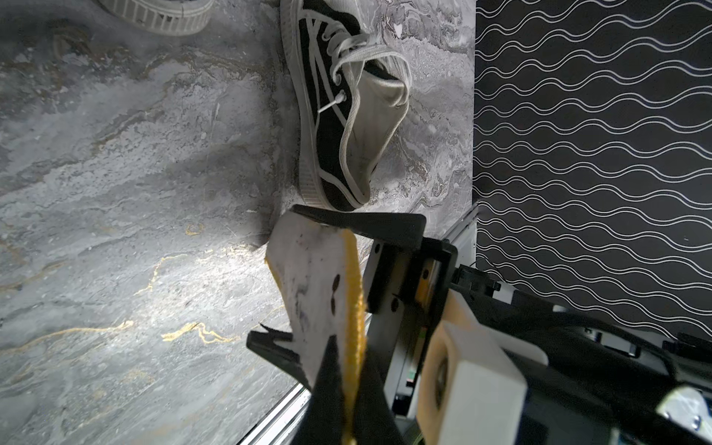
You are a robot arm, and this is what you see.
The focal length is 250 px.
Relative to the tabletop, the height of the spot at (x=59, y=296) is 0.000 meters.
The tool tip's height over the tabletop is 0.194 meters.
